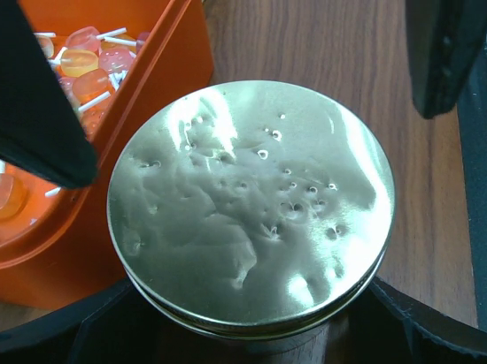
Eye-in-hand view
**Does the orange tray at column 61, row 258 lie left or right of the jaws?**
left

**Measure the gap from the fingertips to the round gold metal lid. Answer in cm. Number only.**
6.0

